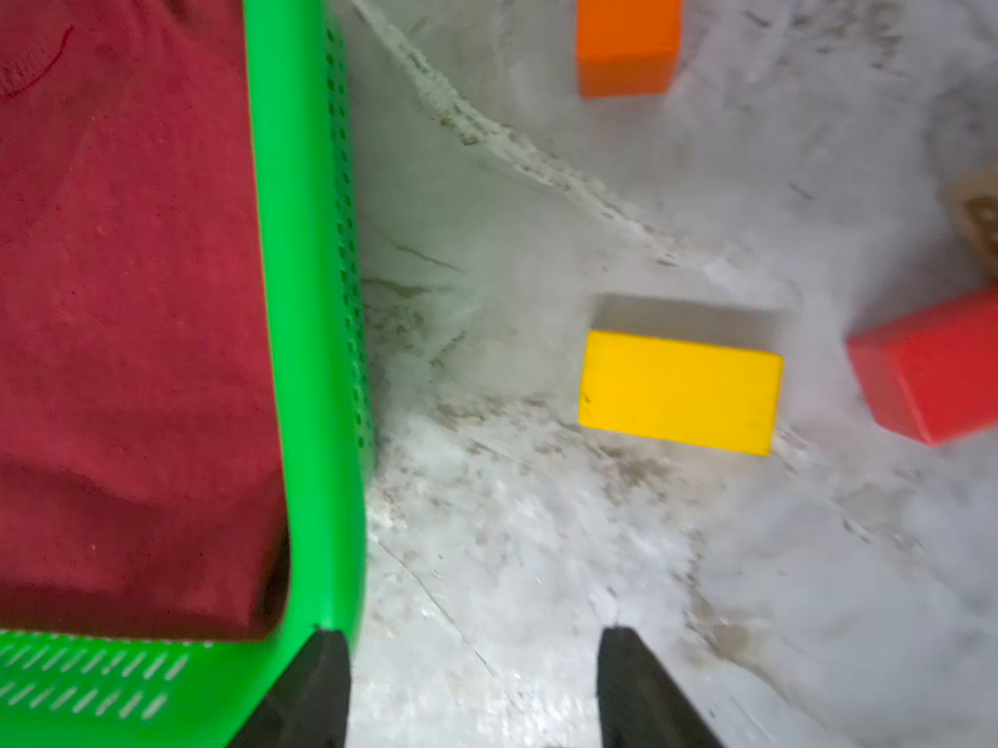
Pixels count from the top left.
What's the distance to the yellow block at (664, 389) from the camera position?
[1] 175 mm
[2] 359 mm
1
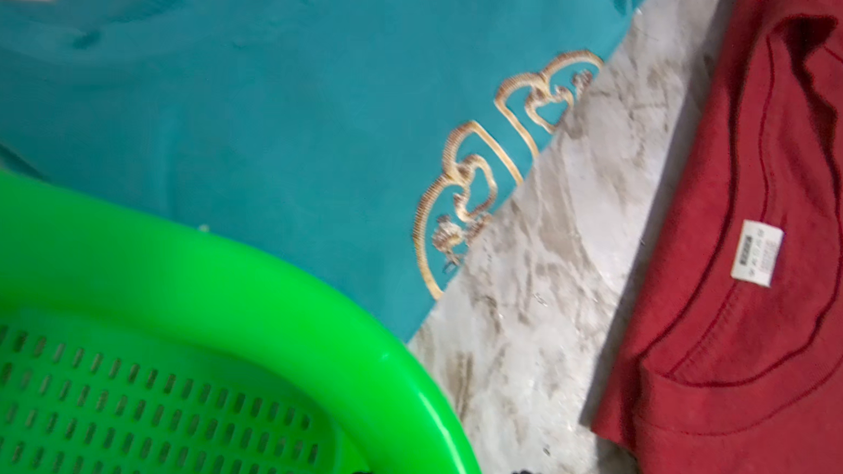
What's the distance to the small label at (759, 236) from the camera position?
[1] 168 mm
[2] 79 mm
1
